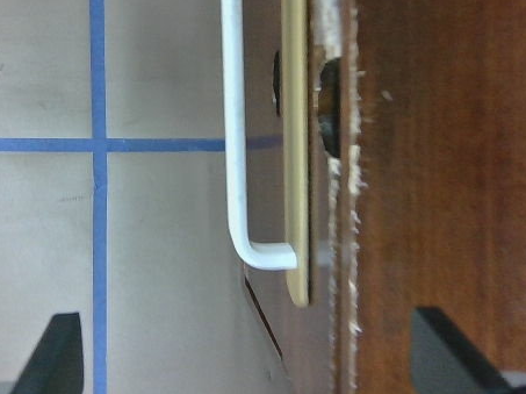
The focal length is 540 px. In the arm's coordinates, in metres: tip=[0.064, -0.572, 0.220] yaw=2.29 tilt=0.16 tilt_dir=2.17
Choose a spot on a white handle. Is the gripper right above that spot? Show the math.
White handle: at (260, 255)
Spot straight below the gripper: (166, 163)
Gap right in the image ~ 0.029 m
Gap up in the image ~ -0.014 m
Image right, in the arm's axes = (cos(yaw), sin(yaw)) = (cos(2.29), sin(2.29)) = (-0.659, 0.752)
Image up, in the arm's axes = (-sin(yaw), cos(yaw)) = (-0.752, -0.659)
Move = gap right * image right + gap up * image up = 0.029 * (-0.659, 0.752) + (-0.014) * (-0.752, -0.659) = (-0.009, 0.031) m
Goal = tip + move = (0.064, -0.572) + (-0.009, 0.031) = (0.055, -0.541) m
Length of the move = sqrt((-0.009)**2 + 0.031**2) = 0.032 m
Lined up (within 0.02 m)? 0.032 >= 0.02, so no
